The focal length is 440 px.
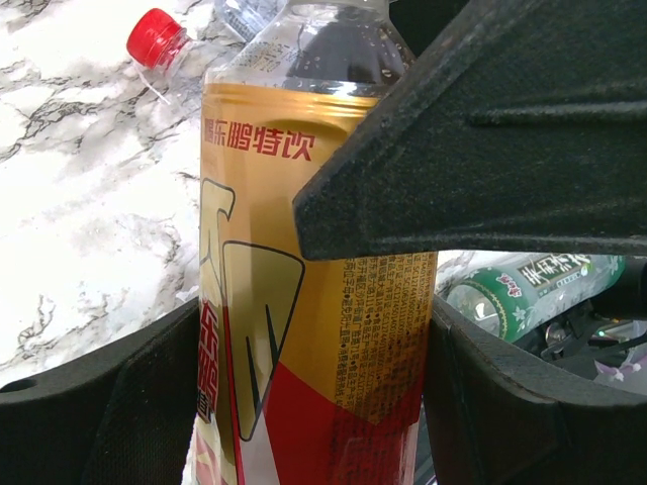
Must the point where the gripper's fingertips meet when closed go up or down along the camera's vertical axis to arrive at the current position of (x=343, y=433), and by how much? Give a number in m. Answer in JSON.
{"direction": "down", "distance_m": 0.025}

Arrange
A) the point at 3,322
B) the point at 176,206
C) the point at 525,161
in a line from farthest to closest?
1. the point at 176,206
2. the point at 3,322
3. the point at 525,161

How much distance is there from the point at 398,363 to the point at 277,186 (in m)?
0.051

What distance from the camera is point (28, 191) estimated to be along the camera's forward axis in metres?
0.251

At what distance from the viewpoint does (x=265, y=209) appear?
0.307ft

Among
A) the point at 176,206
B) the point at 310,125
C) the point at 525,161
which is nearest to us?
the point at 525,161

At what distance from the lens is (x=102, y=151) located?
0.884ft

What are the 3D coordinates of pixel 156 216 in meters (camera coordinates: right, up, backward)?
(-0.106, 0.016, -0.280)

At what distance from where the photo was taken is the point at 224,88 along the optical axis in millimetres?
94

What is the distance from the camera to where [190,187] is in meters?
0.291

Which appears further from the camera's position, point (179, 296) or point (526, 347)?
point (526, 347)

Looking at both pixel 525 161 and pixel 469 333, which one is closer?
pixel 525 161

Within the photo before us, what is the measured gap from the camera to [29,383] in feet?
0.254

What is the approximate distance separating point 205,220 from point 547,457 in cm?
8.4

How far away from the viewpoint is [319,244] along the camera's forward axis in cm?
7.7

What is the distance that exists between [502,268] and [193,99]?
266 mm

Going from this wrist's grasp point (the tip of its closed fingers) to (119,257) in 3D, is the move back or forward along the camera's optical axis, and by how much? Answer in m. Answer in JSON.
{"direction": "forward", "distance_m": 0.120}

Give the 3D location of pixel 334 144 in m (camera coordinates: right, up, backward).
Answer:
(0.002, 0.020, -0.088)

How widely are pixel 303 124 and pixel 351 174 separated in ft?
0.077

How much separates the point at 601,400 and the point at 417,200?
39 mm

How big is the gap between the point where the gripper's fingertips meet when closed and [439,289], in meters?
0.252

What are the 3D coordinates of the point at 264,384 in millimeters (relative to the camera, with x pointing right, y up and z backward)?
(-14, -33, -103)

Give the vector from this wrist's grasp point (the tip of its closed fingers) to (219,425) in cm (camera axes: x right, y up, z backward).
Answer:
(-2.4, -2.8, 3.5)

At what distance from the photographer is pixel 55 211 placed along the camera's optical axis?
0.256m

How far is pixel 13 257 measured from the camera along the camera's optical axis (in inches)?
9.68

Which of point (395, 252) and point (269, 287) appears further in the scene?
point (269, 287)

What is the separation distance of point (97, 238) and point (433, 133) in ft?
0.824
